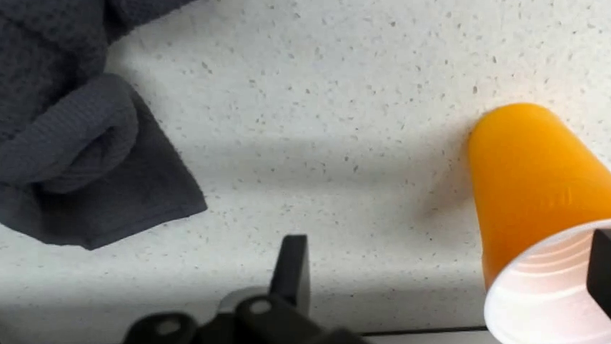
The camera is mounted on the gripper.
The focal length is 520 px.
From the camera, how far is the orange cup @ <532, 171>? 23.2 cm.
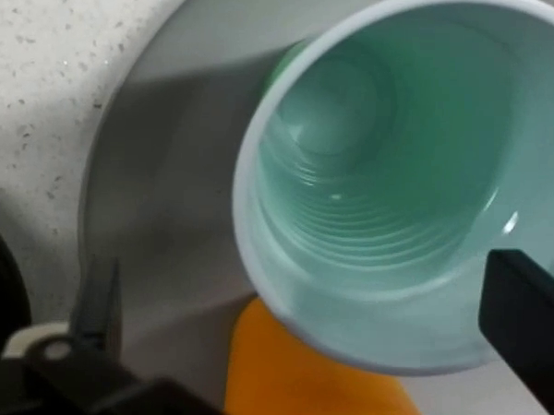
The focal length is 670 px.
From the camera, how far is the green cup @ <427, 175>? 23.6 cm.
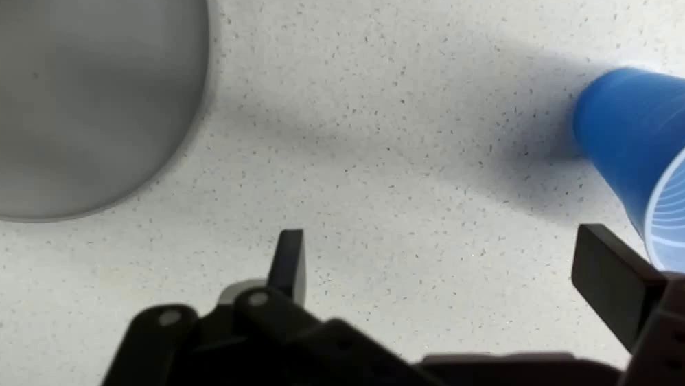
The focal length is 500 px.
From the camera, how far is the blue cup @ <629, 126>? 23.9 cm.
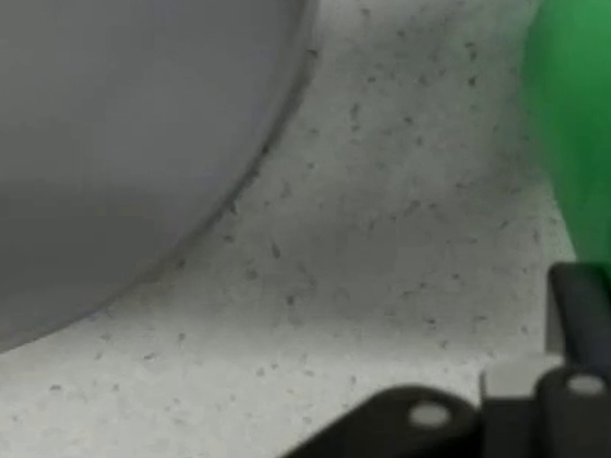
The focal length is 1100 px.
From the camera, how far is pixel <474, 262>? 29.9 cm.
